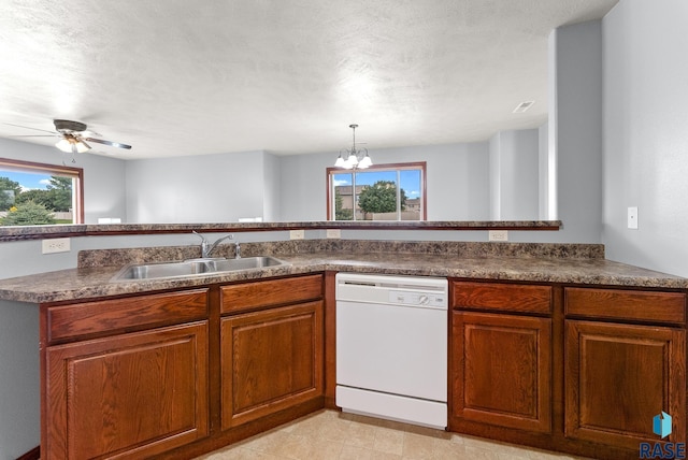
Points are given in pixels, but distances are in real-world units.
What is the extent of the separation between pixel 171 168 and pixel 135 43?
4.56 m

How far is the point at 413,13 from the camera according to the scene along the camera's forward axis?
1890mm

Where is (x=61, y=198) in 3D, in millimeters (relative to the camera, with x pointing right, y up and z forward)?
(-4988, 561, 5566)

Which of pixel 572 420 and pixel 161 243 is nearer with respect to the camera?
pixel 572 420

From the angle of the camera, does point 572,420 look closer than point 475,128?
Yes

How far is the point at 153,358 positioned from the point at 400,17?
7.47 feet

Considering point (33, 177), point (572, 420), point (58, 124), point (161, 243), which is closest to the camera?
point (572, 420)

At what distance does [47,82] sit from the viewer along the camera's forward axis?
281cm

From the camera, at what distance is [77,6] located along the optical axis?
1.82 metres

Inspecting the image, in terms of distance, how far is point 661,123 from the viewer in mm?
1442

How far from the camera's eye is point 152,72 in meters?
2.67

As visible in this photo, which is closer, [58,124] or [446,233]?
[446,233]

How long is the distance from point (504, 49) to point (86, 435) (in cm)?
329

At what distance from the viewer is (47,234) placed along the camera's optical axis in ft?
5.22

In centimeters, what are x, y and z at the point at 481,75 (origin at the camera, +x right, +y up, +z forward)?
(121, 136, 278)

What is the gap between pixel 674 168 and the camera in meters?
1.38

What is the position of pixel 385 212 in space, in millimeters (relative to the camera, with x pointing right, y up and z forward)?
(790, 339, 6012)

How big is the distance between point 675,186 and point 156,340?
237cm

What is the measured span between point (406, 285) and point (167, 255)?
1.45 m

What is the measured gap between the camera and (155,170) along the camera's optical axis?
639 centimetres

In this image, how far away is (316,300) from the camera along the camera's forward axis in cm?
181

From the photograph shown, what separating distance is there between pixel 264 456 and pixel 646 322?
1.82 metres

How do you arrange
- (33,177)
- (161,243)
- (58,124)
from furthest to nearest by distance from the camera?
(33,177)
(58,124)
(161,243)
